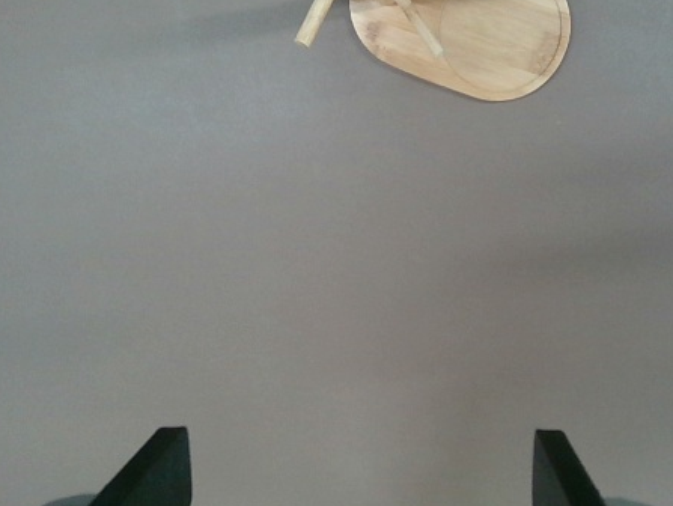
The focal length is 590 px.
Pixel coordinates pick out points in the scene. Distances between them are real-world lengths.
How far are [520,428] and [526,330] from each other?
0.390ft

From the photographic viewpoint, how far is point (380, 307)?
2.103 ft

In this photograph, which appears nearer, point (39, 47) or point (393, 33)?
point (393, 33)

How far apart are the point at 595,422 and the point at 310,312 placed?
13.66 inches

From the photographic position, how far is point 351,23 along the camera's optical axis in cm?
57.9

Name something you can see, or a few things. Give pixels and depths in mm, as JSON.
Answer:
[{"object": "rack", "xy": [491, 18], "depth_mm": 551}]

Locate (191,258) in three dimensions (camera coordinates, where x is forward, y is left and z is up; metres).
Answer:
(0.654, 0.155, -0.006)

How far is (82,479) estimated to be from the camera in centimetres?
73.4

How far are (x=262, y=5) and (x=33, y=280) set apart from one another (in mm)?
393

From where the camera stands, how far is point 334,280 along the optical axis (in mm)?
640

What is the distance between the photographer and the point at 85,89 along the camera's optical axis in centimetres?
62.7

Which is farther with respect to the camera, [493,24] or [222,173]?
[222,173]

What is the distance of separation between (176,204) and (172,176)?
0.029 meters

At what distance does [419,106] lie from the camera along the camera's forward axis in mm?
589

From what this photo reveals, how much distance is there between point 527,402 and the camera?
2.116 feet

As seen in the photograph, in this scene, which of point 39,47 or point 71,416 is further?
point 71,416

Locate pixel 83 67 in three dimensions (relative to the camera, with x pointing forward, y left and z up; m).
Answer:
(0.622, 0.258, 0.191)

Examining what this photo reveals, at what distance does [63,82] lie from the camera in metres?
0.629
